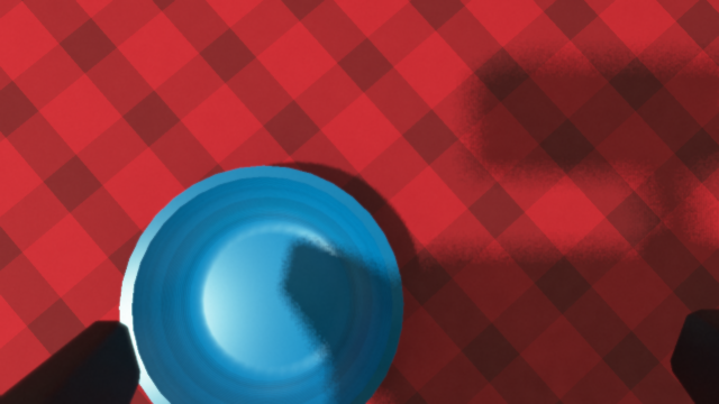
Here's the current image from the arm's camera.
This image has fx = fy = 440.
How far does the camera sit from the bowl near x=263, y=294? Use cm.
13
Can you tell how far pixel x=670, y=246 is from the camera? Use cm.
14
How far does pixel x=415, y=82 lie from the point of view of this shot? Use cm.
14
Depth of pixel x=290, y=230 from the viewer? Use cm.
13
